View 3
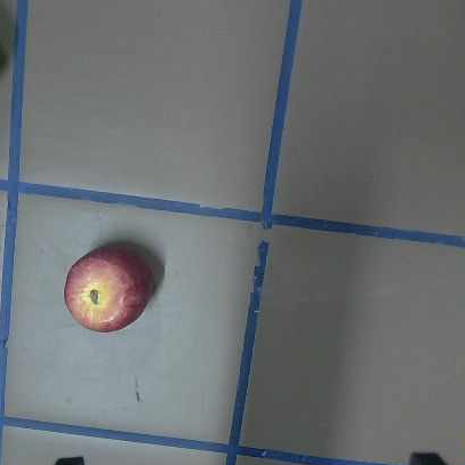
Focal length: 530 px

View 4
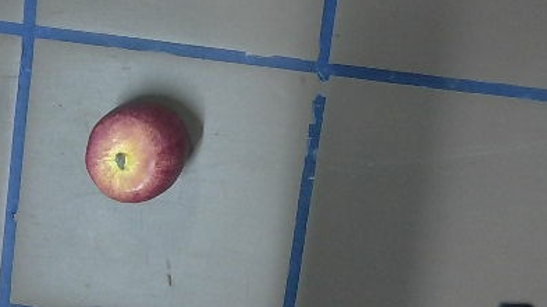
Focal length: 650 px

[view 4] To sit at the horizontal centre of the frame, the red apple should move right.
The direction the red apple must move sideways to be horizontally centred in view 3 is right.
